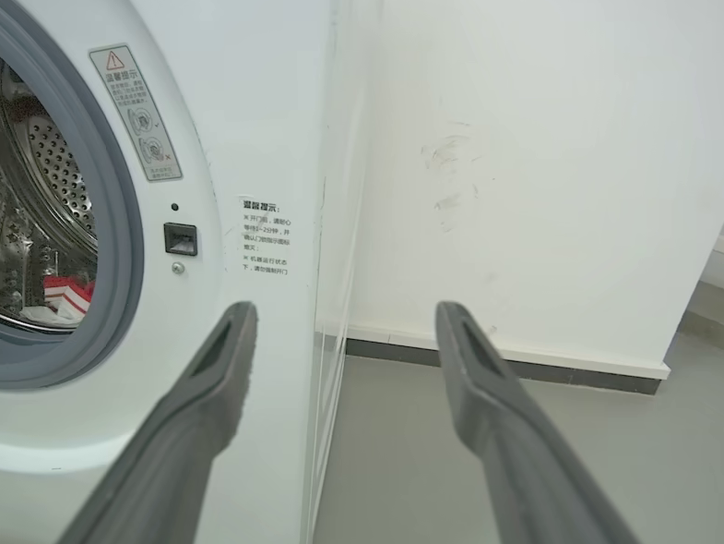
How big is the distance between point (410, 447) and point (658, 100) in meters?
0.72

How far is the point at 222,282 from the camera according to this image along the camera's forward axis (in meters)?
0.29

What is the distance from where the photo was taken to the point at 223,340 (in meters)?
0.10

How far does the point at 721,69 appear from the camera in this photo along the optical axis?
2.449 ft

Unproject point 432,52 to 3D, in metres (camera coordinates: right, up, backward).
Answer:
(0.116, 0.370, -0.782)

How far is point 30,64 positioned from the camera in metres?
0.26

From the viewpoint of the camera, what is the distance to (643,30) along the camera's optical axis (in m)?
0.74

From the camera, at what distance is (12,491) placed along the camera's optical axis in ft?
1.34

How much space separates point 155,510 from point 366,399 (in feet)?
2.82

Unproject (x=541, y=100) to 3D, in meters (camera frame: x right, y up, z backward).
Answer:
(0.303, 0.291, -0.792)

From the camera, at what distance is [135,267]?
12.57 inches

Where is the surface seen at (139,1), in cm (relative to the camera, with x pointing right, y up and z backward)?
(-11.6, 14.1, -23.2)

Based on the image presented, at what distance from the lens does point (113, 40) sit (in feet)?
0.84

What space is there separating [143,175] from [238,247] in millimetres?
80

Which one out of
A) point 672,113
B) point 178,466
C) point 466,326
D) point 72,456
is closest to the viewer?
point 178,466

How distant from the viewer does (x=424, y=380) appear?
95.8 centimetres

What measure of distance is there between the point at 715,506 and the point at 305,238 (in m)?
0.86

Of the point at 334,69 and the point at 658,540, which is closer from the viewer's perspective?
the point at 334,69

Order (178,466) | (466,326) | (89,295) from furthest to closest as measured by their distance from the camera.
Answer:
(89,295) > (466,326) > (178,466)

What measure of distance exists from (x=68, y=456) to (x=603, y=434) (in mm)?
874

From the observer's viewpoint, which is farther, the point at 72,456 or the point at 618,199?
the point at 618,199

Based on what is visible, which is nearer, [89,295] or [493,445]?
[493,445]

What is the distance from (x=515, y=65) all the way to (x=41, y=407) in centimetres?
81.7
